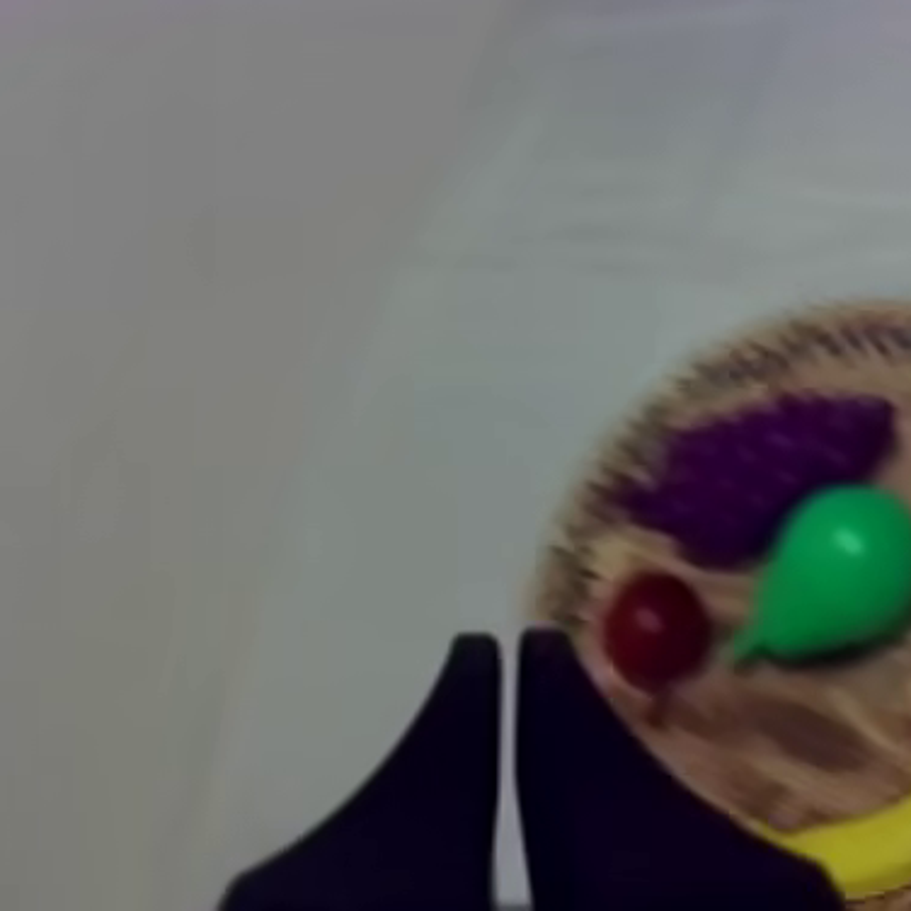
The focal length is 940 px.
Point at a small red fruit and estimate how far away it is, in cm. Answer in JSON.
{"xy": [657, 623], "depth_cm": 41.9}
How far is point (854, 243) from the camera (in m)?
0.490
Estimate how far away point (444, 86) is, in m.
0.719
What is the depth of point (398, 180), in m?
0.694
